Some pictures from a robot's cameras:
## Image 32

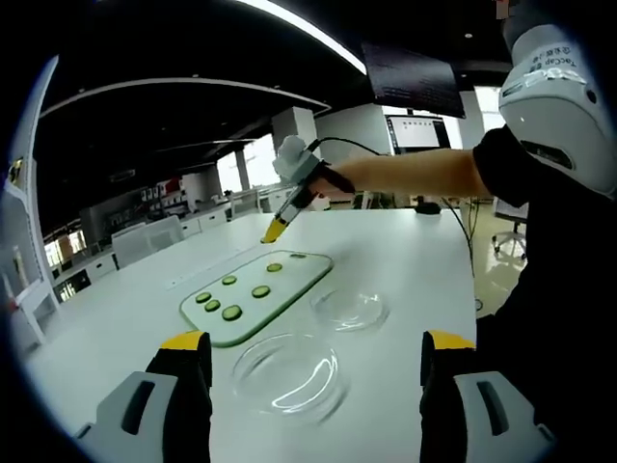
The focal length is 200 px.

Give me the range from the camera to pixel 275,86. 2.93 meters or so.
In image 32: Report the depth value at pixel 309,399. About 0.14 meters.
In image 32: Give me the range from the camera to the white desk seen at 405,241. Around 0.45 meters.
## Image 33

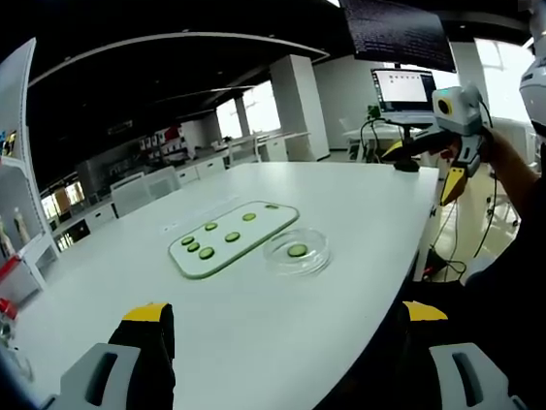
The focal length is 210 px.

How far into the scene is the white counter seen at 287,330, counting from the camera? It's about 0.20 meters away.
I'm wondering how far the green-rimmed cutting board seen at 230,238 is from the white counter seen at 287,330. Roughly 0.25 meters in a straight line.
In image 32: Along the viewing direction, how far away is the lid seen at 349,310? Depth: 0.27 meters.
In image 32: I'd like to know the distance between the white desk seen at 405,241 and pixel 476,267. That's roughly 1.75 meters.
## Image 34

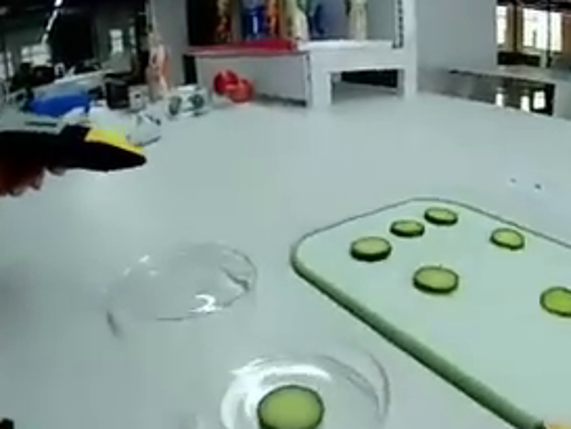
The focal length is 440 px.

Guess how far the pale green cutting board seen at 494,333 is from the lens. Around 0.25 meters.
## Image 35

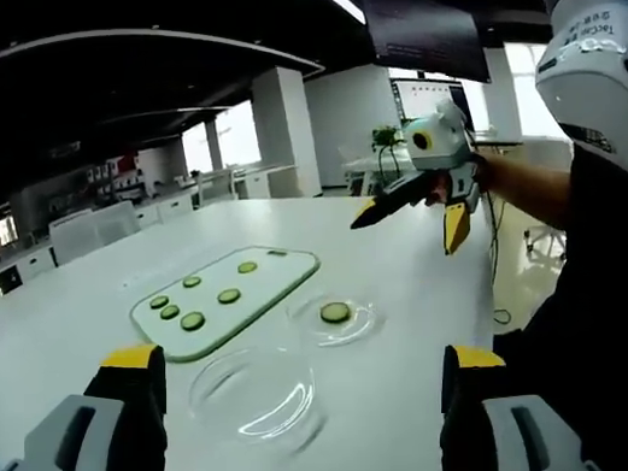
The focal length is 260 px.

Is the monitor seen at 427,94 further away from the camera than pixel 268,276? yes
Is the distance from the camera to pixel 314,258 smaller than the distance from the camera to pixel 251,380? no
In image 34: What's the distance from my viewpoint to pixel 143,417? About 0.21 meters.
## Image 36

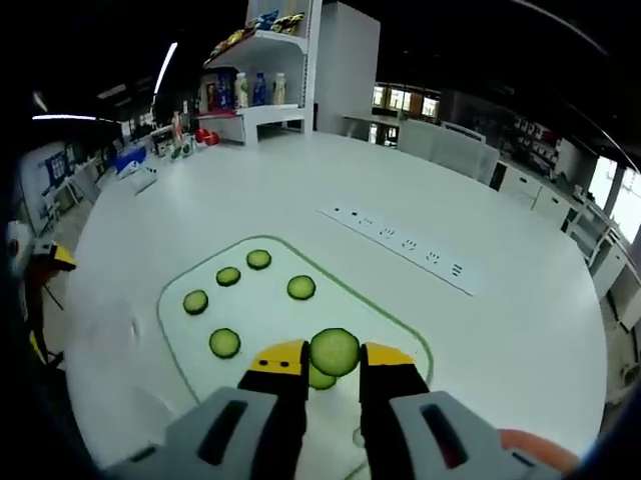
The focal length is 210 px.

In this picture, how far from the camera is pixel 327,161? 0.63 meters from the camera.
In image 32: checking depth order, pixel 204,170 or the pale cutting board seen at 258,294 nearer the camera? The pale cutting board seen at 258,294 is closer.
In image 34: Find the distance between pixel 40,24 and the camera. Around 5.74 meters.
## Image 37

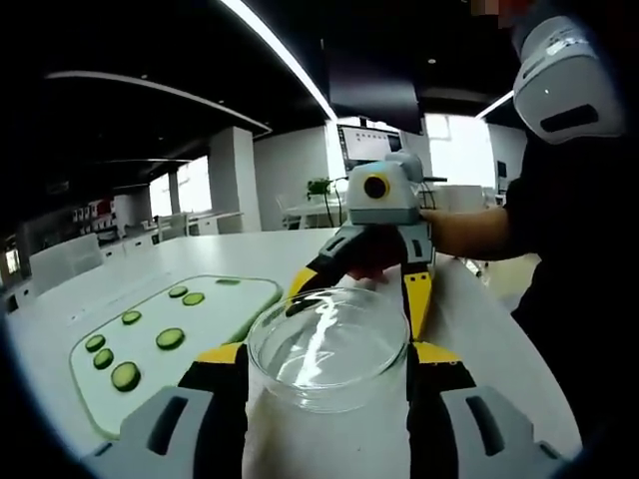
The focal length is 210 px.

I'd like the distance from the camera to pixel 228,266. It's roughly 0.39 meters from the lens.
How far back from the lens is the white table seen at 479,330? 0.14 meters from the camera.
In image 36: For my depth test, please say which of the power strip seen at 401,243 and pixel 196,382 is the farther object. That's the power strip seen at 401,243.
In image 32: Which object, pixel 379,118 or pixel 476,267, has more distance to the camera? That's pixel 379,118.
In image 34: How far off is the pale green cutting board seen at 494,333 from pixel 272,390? Roughly 0.14 meters in a straight line.
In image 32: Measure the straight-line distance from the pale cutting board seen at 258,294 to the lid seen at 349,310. My estimate is 0.15 meters.
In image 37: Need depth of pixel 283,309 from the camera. Close to 0.16 meters.
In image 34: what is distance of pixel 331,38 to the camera I'd say 1.39 meters.
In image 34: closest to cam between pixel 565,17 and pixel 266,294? Pixel 266,294, it seems.
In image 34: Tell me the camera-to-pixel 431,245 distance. I'd say 0.36 meters.
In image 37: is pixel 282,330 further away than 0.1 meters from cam yes
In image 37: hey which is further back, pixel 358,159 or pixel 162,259 I think pixel 358,159.
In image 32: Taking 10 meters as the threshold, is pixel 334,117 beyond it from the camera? no
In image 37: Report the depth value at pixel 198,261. The depth is 0.45 meters.
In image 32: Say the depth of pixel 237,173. Roughly 5.73 meters.
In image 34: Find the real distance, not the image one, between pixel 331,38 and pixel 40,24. approx 6.41 meters
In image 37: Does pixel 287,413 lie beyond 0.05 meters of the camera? yes
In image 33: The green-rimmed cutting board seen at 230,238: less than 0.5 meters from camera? yes
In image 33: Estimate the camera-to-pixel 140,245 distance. Approximately 0.51 meters.
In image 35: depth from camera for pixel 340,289 Approximately 0.34 meters.
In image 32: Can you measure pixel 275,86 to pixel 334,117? Around 2.16 meters.
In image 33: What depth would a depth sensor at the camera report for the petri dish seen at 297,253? It's about 0.33 meters away.
